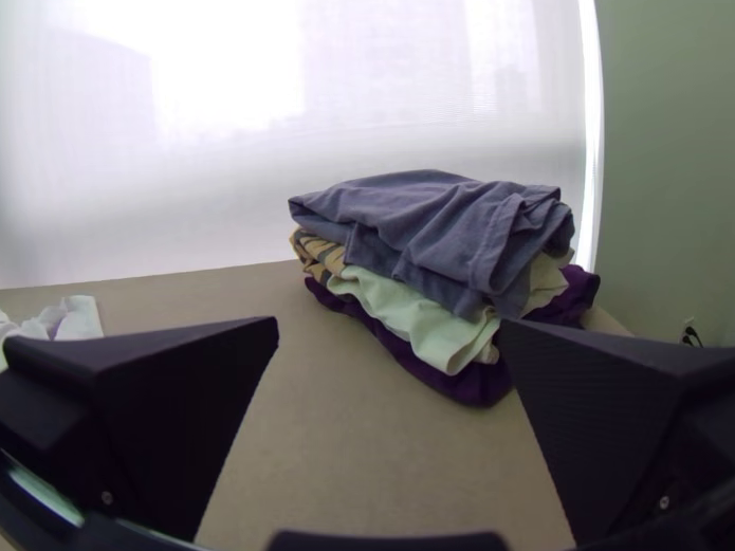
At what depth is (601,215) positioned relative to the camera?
0.66m

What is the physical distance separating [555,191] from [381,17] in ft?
1.40

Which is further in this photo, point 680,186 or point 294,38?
point 680,186

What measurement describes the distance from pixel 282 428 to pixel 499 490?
158mm

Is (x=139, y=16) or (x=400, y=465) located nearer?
(x=400, y=465)

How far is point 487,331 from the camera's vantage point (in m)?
0.27

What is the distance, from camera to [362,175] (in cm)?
60.5

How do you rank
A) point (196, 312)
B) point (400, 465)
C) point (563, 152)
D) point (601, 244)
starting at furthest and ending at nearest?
1. point (601, 244)
2. point (563, 152)
3. point (196, 312)
4. point (400, 465)

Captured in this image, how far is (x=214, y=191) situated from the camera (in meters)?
0.58

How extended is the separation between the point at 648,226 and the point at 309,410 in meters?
0.87

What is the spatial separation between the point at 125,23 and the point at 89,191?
0.33m

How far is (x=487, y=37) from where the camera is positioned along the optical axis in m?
0.52

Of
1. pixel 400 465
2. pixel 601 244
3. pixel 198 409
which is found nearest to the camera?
pixel 198 409

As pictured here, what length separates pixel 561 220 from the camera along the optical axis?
0.28 metres

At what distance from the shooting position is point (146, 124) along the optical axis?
52.1 centimetres

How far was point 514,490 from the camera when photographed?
178mm

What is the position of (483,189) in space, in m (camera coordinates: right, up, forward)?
(0.106, 0.077, 0.312)

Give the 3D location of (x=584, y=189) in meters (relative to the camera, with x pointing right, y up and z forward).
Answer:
(0.460, 0.173, 0.658)

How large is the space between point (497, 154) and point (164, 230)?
635 mm

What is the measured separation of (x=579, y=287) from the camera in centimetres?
31.0

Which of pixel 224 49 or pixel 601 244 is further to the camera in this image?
pixel 601 244

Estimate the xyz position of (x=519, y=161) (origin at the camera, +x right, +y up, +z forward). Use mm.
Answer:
(288, 213, 621)

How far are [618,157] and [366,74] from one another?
0.55 metres
